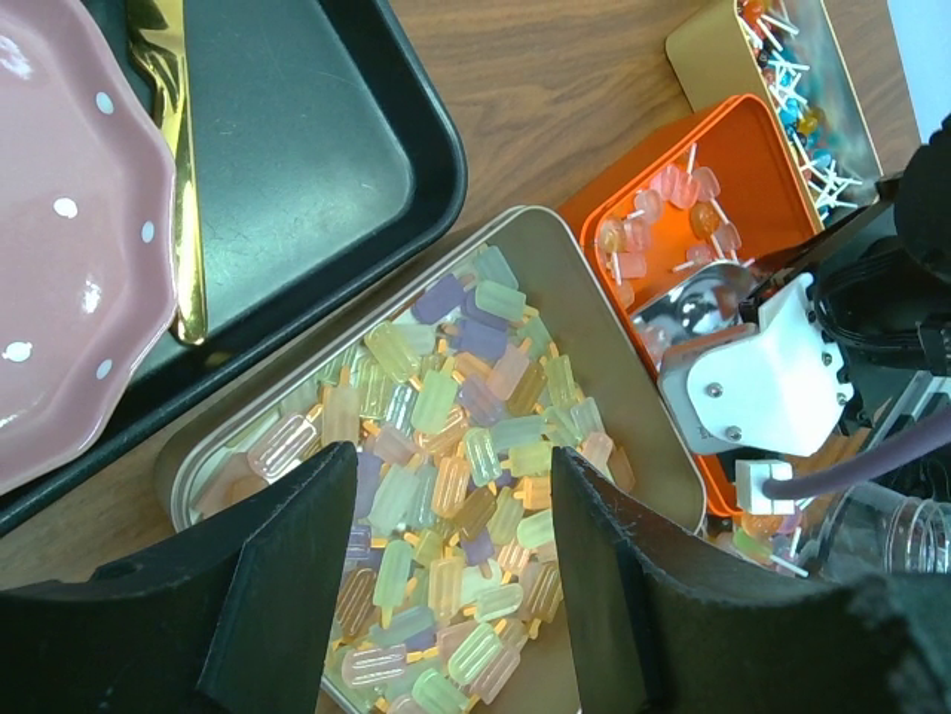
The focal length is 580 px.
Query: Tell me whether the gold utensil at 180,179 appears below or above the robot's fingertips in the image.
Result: The gold utensil at 180,179 appears above the robot's fingertips in the image.
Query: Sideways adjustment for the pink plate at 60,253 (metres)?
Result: It's 0.128 m to the left.
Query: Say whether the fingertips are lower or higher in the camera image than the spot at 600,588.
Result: In the camera image, the fingertips appear higher than the spot at 600,588.
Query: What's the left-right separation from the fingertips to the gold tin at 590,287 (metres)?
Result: Probably 0.058 m to the right.
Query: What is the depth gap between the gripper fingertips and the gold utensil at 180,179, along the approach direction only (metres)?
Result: Approx. 0.107 m.
